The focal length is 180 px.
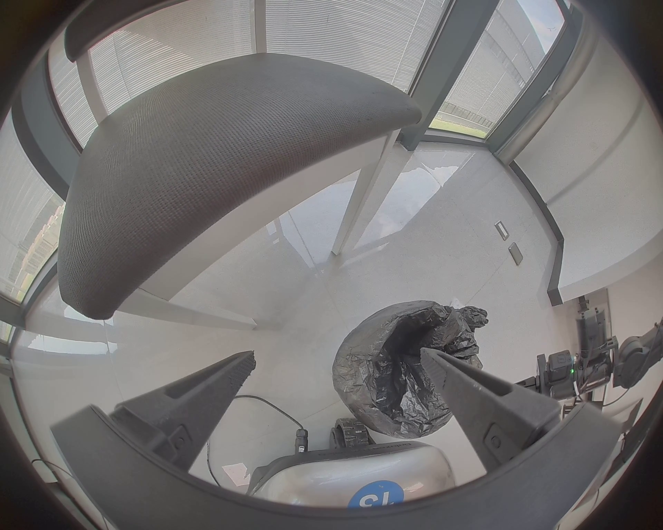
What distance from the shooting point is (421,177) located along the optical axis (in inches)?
31.14

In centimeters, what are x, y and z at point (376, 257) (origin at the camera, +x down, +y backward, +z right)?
(-2.8, -58.1, 14.5)

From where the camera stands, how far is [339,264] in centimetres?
54.8

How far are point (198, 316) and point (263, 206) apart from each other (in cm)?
16.3

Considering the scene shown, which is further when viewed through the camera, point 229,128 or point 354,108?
point 354,108

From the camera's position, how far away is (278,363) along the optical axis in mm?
420

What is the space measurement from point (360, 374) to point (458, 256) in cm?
67.4

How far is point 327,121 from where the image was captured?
97 millimetres

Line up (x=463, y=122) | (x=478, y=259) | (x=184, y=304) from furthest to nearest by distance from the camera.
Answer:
(x=463, y=122) > (x=478, y=259) > (x=184, y=304)

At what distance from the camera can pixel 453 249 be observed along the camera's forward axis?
662mm

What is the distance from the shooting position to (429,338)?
307 millimetres

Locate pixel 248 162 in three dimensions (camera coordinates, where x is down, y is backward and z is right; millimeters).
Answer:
(-52, -77, -42)

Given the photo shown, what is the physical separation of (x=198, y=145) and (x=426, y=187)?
93.4 cm

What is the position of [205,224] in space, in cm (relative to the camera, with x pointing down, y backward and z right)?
(-2.1, -7.7, -6.4)

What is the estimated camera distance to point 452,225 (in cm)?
71.1

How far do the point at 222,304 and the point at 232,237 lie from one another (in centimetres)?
39.6

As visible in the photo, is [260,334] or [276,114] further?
[260,334]

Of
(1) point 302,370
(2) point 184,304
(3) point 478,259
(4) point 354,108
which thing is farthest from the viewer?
(3) point 478,259

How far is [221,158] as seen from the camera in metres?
0.070

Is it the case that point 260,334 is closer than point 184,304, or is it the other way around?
point 184,304

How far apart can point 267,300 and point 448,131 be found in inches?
66.08

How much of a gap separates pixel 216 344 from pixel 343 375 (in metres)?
0.361

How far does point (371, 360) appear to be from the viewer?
242 millimetres
